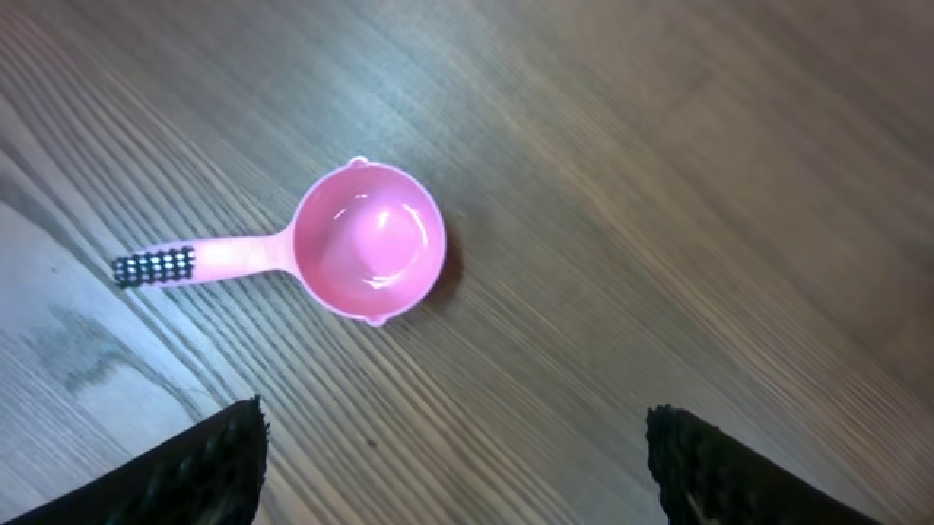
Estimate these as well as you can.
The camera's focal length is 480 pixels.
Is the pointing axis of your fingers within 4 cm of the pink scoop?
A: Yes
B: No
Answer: B
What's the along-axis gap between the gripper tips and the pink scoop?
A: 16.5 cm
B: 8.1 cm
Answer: A
